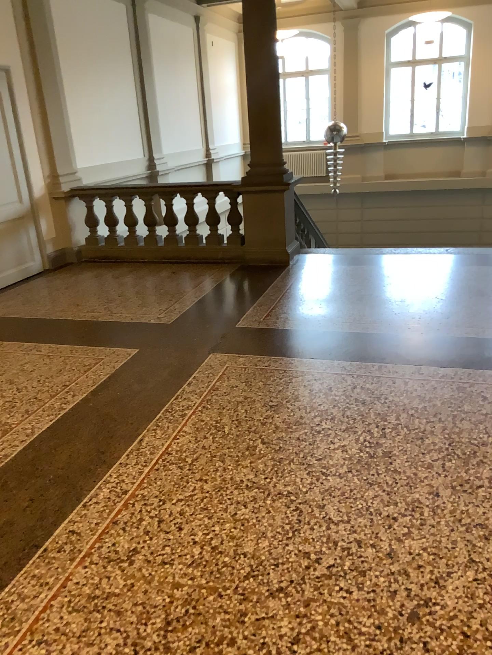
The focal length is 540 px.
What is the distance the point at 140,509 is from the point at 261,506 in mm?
503

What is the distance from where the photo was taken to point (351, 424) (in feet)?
9.16

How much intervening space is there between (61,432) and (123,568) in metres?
1.12

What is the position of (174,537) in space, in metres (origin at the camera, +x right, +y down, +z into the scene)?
(-0.27, 0.84, 2.10)

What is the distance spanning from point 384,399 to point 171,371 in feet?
4.46

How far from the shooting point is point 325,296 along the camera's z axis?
4836mm

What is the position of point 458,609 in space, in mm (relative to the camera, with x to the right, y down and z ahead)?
(675, 913, 1717)

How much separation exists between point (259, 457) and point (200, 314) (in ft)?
7.01

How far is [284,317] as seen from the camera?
14.4 ft

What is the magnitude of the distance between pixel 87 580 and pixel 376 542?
3.45 feet

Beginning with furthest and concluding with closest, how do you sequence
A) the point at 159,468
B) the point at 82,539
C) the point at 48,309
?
the point at 48,309 → the point at 159,468 → the point at 82,539

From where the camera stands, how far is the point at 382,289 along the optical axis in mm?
4969

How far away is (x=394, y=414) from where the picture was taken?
9.37 feet

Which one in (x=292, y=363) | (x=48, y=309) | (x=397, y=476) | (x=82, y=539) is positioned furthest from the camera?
(x=48, y=309)

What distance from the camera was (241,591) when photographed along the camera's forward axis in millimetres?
1832

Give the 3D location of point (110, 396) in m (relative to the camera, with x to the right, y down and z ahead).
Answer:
(-0.81, 0.46, 3.26)

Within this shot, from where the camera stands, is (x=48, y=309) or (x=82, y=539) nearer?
(x=82, y=539)

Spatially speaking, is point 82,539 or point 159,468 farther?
point 159,468

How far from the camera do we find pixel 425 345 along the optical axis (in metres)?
3.67

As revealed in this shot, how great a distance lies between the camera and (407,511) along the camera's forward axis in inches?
84.7

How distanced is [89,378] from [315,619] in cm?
226

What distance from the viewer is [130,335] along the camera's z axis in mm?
4199

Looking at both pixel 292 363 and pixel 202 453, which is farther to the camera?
pixel 292 363
